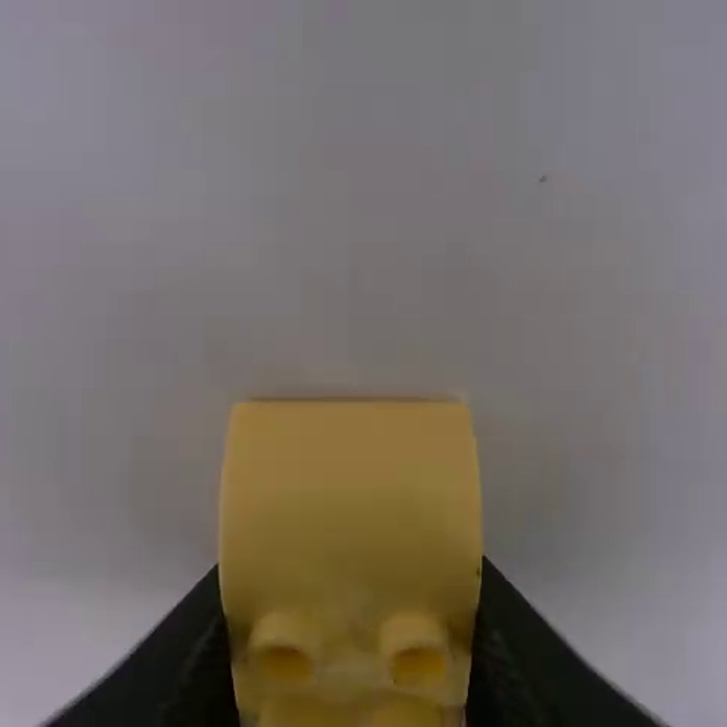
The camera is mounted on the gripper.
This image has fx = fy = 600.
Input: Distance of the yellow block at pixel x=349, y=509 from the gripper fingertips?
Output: The yellow block at pixel x=349, y=509 is 28 mm away.
